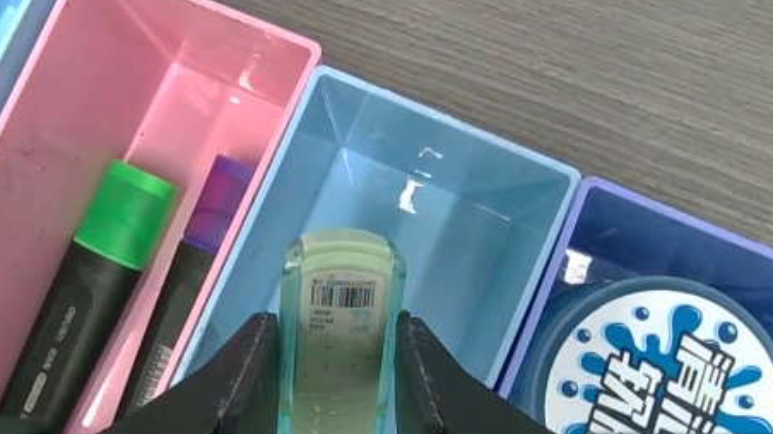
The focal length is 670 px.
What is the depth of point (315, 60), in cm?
17.4
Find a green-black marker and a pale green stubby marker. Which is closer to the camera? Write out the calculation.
Green-black marker: at (93, 281), depth ≈ 22.6 cm
Pale green stubby marker: at (341, 357), depth ≈ 13.7 cm
Comparison: 13.7 < 22.6
Closer to the camera: pale green stubby marker
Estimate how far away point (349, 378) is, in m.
0.139
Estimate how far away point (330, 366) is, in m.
0.137
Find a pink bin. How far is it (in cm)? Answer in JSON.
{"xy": [41, 170], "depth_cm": 20.2}
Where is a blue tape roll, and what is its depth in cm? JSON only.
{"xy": [674, 366], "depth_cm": 16.0}
